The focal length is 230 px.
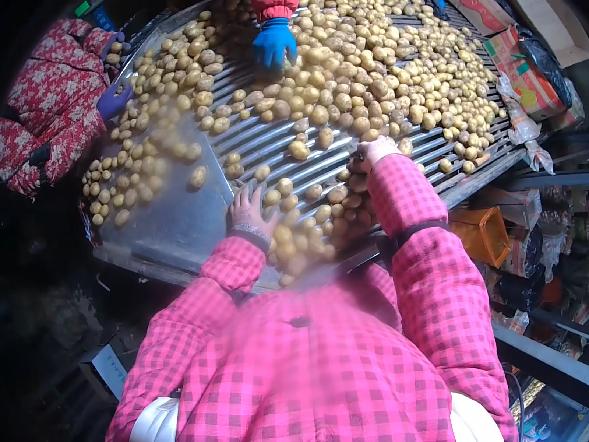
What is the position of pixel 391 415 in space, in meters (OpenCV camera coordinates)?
(0.055, 0.115, 0.089)

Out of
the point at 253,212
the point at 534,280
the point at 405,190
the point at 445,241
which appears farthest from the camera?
the point at 534,280

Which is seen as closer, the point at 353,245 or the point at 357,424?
the point at 357,424

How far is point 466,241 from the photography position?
1078mm

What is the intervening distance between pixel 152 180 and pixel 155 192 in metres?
0.036

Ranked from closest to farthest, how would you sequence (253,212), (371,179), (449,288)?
(449,288) < (371,179) < (253,212)

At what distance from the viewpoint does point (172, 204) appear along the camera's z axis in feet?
1.687

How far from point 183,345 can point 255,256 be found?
8.28 inches

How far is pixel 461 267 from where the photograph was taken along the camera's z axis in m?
0.220

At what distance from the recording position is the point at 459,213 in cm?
130.0

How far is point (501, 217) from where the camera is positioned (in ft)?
2.666

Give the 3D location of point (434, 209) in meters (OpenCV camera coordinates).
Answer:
(0.203, -0.021, 0.287)

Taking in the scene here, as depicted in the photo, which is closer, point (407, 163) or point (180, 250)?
point (407, 163)

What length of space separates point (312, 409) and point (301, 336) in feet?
0.263

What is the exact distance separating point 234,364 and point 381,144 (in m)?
0.445

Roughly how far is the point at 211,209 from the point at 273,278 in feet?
0.717

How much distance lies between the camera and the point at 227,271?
0.377 m

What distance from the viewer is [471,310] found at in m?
0.176

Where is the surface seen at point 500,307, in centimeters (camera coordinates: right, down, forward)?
(169.0, 67.1, 118.8)

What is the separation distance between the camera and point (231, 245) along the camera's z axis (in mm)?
403

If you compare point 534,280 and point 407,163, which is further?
point 534,280

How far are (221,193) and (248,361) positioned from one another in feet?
1.407

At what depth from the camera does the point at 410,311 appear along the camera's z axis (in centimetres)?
23.3
